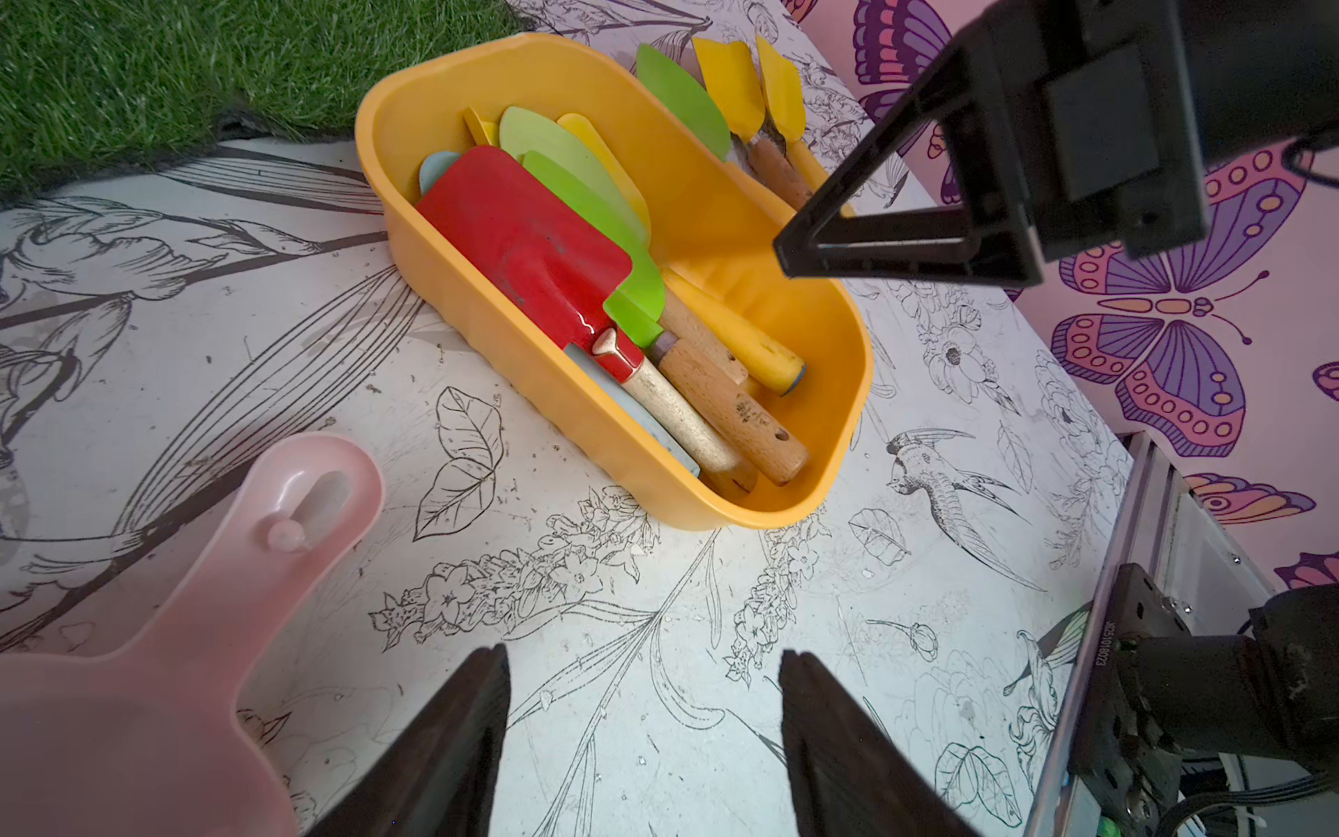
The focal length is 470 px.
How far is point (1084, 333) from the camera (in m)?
0.494
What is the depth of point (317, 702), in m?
0.159
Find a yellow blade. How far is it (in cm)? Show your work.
Location: (722, 59)
Edge pixels: (720, 43), (748, 141)
Apparent span = sqrt((748 - 720)^2 + (141 - 43)^2) = 102 px
Real span: about 9.2 cm
Depth = focal length * real span / apparent span = 470 * 9.2 / 102 = 42.4 cm
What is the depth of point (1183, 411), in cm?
46.9
